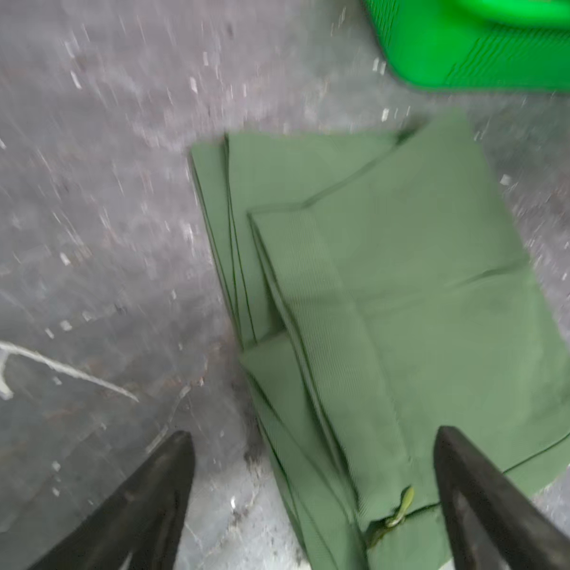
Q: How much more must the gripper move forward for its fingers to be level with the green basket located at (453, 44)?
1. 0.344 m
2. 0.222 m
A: 2
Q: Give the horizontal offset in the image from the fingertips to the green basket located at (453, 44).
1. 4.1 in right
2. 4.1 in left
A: 1
